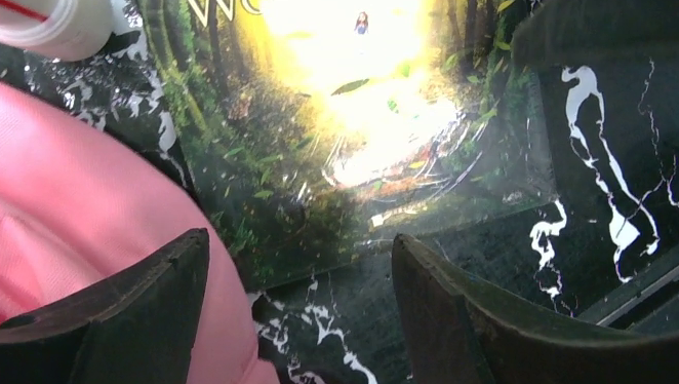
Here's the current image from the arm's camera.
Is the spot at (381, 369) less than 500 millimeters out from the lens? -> yes
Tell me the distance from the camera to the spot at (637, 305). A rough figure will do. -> 242 millimeters
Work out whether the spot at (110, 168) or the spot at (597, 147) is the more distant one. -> the spot at (597, 147)
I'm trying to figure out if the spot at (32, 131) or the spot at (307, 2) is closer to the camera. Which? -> the spot at (32, 131)
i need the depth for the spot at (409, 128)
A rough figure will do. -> 199 millimeters
